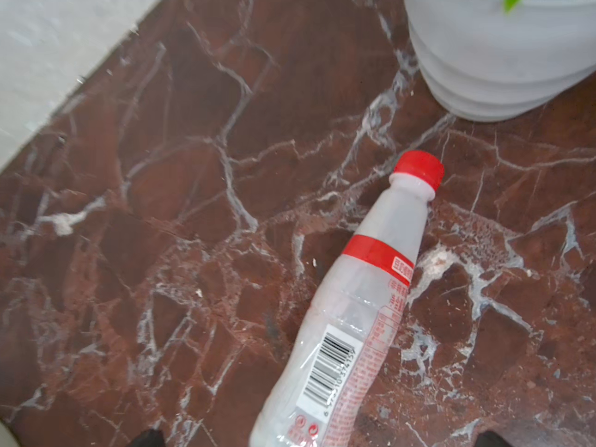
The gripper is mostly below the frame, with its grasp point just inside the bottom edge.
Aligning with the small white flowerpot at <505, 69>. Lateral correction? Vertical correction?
83 millimetres right / 99 millimetres up

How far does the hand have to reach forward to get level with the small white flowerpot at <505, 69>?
98 millimetres

